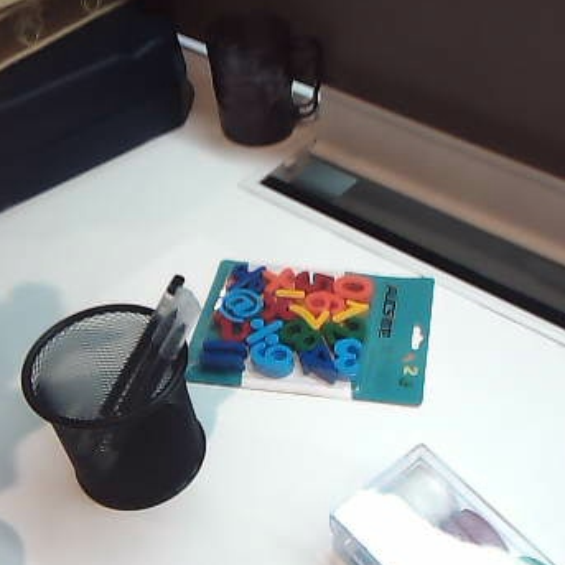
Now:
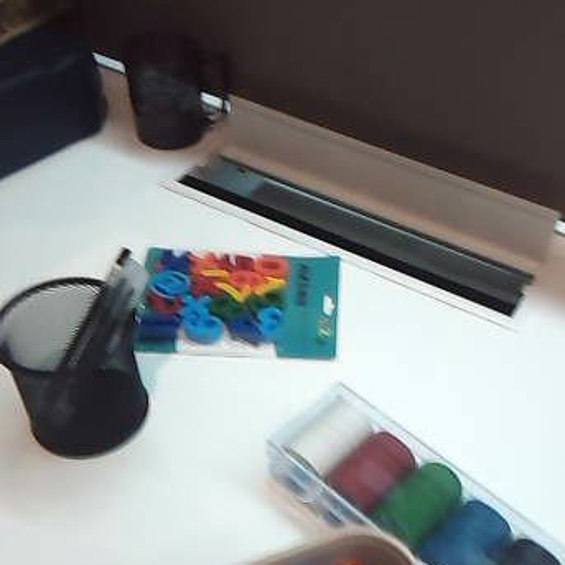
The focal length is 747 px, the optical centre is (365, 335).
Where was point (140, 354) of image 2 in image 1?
[201, 388]
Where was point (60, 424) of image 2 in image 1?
[102, 470]
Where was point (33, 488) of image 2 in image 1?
[69, 542]
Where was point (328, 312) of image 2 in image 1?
[416, 346]
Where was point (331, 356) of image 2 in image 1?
[416, 401]
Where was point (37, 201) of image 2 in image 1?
[110, 202]
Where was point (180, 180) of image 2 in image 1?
[262, 182]
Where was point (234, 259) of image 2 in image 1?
[313, 278]
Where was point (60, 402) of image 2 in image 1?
[102, 449]
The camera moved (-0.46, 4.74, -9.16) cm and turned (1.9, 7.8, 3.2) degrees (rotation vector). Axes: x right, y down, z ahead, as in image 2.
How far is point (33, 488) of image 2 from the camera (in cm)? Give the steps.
In image 1: (69, 542)
Lens distortion: small
Without the rotation = (69, 542) rotated by (-1.9, -7.8, -3.2) degrees = (-46, 604)
Disparity in y = 604 − 488 = 116 px
Pixels from centre = 604 − 335 = 269 px
Depth = (focal length × move down − pixels from centre × move ahead) ÷ disparity = (747 × 4.74 − 269 × (-9.16)) ÷ 116 = (3540.78 − (-2464.04)) ÷ 116 = 6004.82 ÷ 116 = 51.8 cm
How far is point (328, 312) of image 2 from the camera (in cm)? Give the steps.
In image 1: (416, 346)
Lens distortion: small
Without the rotation = (416, 346) rotated by (-1.9, -7.8, -3.2) degrees = (315, 371)
Disparity in y = 371 − 312 = 59 px
Pixels from centre = 371 − 335 = 36 px
Depth = (focal length × move down − pixels from centre × move ahead) ÷ disparity = (747 × 4.74 − 36 × (-9.16)) ÷ 59 = (3540.78 − (-329.76)) ÷ 59 = 3870.54 ÷ 59 = 65.6 cm
